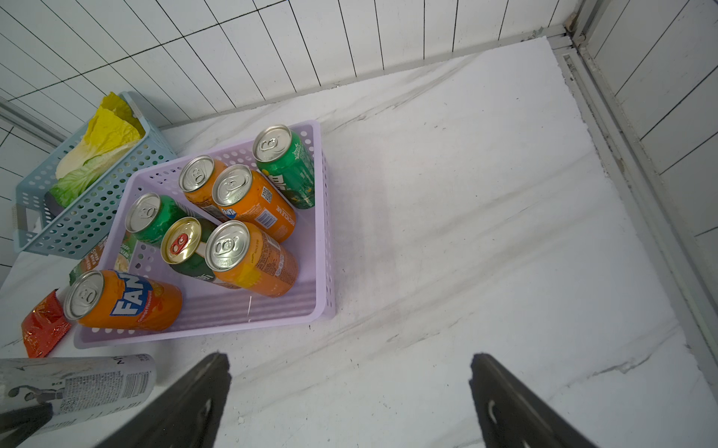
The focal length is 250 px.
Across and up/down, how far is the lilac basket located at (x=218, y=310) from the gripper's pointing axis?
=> 19.8 centimetres to the left and 18.6 centimetres down
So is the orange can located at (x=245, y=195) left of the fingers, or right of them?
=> left
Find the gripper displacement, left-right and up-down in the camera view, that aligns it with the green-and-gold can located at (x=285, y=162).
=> 8.2 centimetres to the left and 1.3 centimetres up
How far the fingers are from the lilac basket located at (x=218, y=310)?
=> 34.8 centimetres
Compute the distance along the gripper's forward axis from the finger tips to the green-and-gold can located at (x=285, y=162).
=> 24.4 centimetres
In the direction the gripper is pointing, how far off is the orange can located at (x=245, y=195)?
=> 21.3 centimetres
